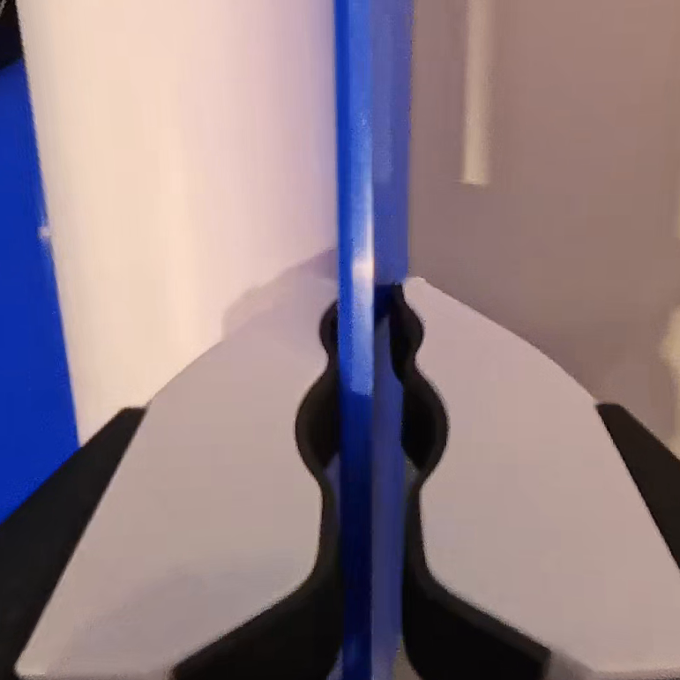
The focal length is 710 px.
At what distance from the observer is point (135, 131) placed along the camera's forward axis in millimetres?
138

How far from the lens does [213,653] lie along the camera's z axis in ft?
0.220

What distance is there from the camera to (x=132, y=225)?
5.64 inches

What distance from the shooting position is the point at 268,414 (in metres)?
0.096

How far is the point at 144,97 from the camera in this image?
0.446 feet

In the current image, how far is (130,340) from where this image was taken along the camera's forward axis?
150 mm

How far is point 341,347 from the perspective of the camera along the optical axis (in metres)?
0.114
